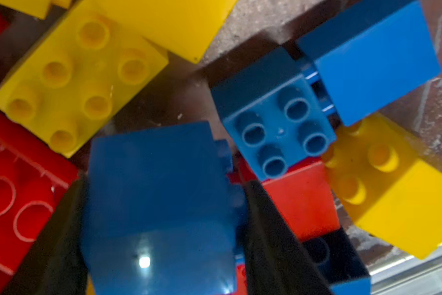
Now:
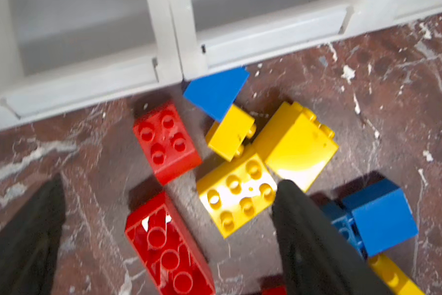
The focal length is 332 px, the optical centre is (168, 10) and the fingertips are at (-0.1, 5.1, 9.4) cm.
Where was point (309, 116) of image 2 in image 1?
out of view
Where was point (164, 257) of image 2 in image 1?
out of view
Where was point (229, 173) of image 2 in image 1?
[40, 53]
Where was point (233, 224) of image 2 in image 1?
[73, 134]
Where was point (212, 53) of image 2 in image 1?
out of view
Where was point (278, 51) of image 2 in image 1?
out of view
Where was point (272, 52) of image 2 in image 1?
out of view
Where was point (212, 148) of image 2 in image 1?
out of view
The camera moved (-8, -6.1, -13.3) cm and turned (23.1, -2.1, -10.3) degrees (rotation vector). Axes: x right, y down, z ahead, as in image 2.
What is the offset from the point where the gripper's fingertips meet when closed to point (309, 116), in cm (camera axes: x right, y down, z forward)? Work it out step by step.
In image 1: out of view, so can't triangulate
Estimated depth: about 21.6 cm
Right of the camera: about 9.2 cm
Down from the camera: about 6.4 cm
Offset = (right, down, depth) - fingertips = (9.2, 6.4, 21.6) - (-0.1, 5.1, 9.4) = (9.3, 1.3, 12.2) cm
Would the fingertips close on that exact spot? no
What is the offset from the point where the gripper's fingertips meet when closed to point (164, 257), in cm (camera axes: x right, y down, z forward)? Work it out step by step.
In image 1: out of view, so can't triangulate
Estimated depth: about 22.0 cm
Right of the camera: about -0.3 cm
Down from the camera: about 15.3 cm
Offset = (right, down, depth) - fingertips = (-0.3, 15.3, 22.0) - (-0.1, 5.1, 9.4) = (-0.2, 10.2, 12.6) cm
Would the fingertips close on that exact spot? no
